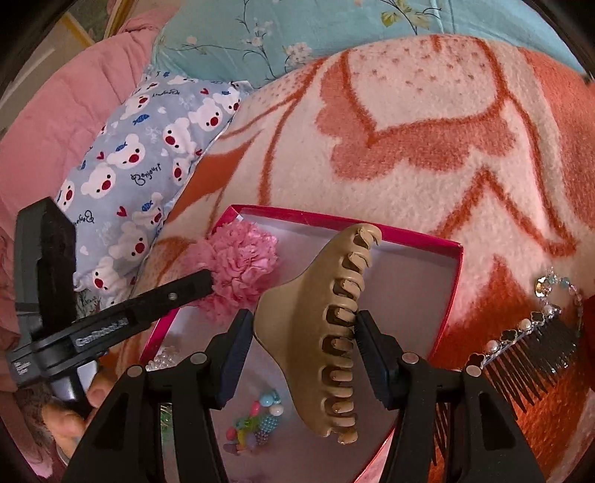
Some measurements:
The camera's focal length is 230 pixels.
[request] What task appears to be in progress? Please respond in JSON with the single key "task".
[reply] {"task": "using a gripper to pick up or place a hair claw clip at a shallow box of accessories"}
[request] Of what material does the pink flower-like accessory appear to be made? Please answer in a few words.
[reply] Soft fabric.
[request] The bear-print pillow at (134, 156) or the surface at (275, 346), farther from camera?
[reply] The bear-print pillow at (134, 156)
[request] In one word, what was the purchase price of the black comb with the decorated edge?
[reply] Unknown
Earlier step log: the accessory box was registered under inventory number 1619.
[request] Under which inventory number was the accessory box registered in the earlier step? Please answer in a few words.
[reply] Inventory number 1619.
